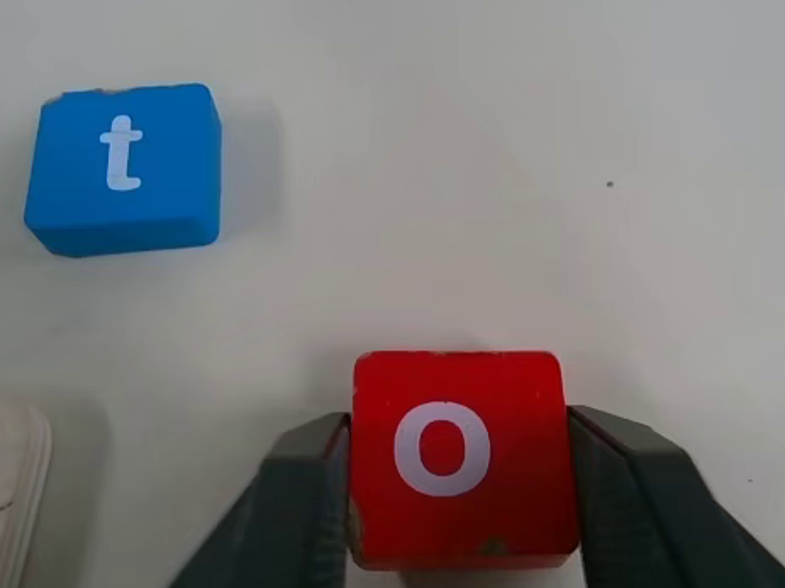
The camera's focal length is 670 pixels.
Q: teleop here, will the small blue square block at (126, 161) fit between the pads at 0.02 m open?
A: no
